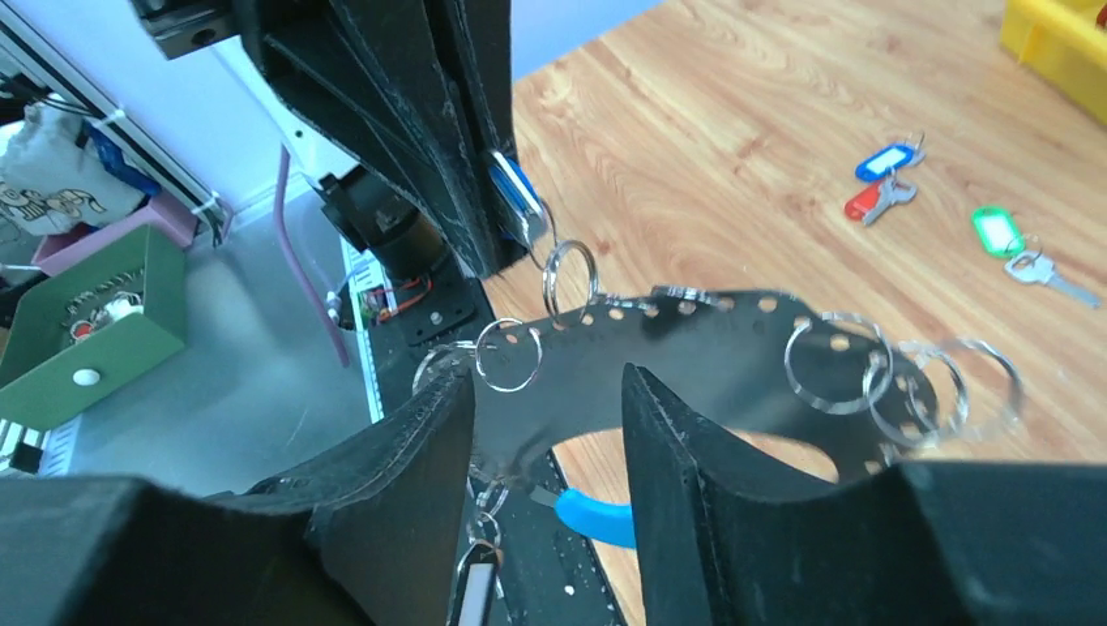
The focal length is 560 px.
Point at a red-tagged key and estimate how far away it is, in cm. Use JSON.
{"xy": [863, 202], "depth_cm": 44.1}
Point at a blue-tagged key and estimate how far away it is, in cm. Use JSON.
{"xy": [901, 155], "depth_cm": 45.4}
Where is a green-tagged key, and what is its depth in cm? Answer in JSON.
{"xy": [1001, 238], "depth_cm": 38.5}
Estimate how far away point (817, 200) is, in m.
0.460
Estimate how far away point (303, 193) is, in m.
0.739
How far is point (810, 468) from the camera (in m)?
0.343
